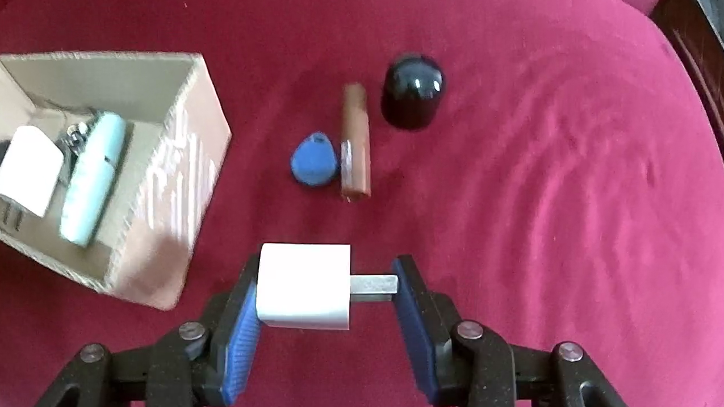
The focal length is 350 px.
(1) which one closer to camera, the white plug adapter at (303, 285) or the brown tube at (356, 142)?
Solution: white plug adapter
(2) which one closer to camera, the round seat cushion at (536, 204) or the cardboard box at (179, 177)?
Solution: cardboard box
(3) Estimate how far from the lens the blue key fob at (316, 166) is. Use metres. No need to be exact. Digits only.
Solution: 0.21
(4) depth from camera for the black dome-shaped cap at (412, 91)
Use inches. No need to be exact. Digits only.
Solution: 8
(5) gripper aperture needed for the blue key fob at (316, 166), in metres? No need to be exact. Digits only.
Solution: 0.03
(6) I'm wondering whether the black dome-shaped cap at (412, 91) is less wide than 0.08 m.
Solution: yes
